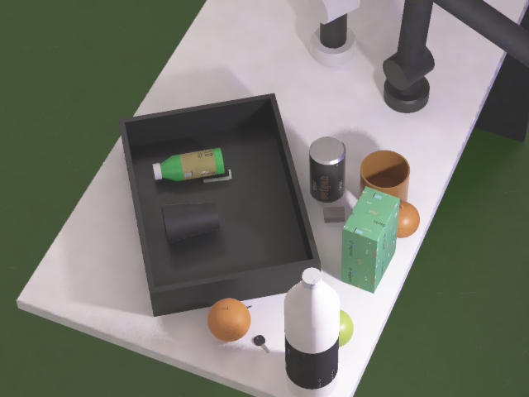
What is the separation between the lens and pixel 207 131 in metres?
2.736

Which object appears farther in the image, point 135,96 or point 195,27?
point 135,96

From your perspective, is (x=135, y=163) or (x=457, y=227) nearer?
(x=135, y=163)

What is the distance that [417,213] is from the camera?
8.376ft

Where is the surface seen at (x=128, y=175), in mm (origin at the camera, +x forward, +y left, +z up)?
(2616, 250, 42)

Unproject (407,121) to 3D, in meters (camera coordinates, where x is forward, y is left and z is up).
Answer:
(2.750, -0.276, 0.149)

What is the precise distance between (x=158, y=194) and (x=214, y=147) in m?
0.151

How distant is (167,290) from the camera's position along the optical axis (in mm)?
2440

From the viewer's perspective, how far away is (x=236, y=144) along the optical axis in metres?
2.723

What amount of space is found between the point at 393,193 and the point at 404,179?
7.4 cm

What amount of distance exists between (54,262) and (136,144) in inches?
11.83

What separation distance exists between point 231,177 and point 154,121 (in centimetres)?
18.0

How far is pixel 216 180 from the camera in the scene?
266.6cm

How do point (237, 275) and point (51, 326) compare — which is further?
point (51, 326)

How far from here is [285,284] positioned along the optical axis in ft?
8.196

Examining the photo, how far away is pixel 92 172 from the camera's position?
11.779ft

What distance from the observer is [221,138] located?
2732mm
